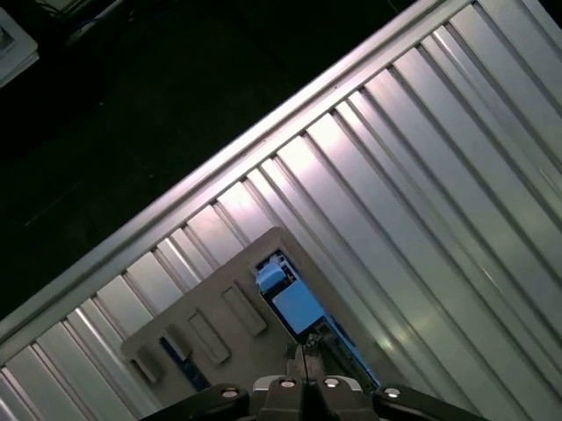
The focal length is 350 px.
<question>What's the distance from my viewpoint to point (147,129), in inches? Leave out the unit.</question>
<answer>45.8</answer>
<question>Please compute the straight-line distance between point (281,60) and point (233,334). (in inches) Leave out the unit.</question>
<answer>41.5</answer>
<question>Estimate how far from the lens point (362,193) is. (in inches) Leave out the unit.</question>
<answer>14.5</answer>
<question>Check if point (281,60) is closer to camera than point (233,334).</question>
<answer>no</answer>
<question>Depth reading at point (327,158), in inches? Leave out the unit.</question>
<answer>14.5</answer>
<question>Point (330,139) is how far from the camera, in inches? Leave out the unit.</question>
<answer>14.5</answer>
